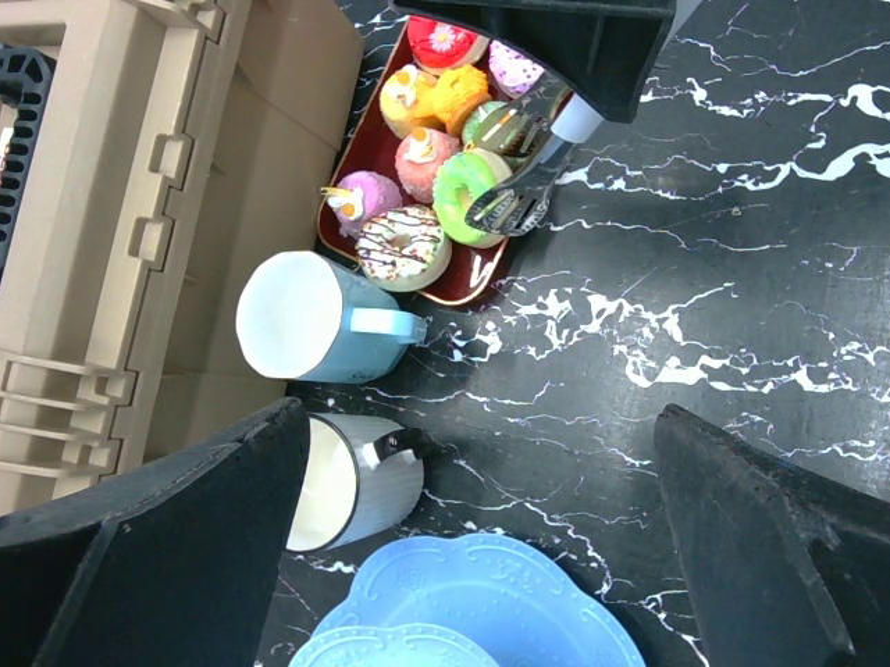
(1) Sweeping your eyes across the image from right to left, which do you reach first, the light-blue mug located at (324, 332) or the green donut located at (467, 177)?
A: the light-blue mug
B: the green donut
Solution: B: the green donut
(2) If the image centre were the origin and the x-axis pointed left, would the tan toolbox located at (79, 371)'s x value be negative or positive?
A: positive
B: negative
Solution: A: positive
(3) In a left-right flipped copy of this picture, which side would the light-blue mug located at (324, 332) be on relative to the green donut, left or right?
A: left
B: right
Solution: B: right
(4) Sweeping right in the camera image, does the gripper travel toward or away from the white mug located at (366, 471)?
A: toward
B: away from
Solution: B: away from
